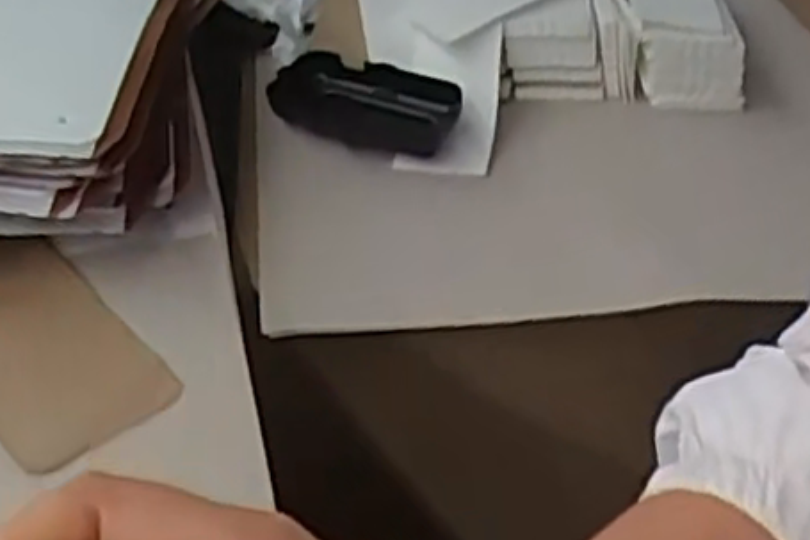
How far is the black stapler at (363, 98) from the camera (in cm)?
68.1
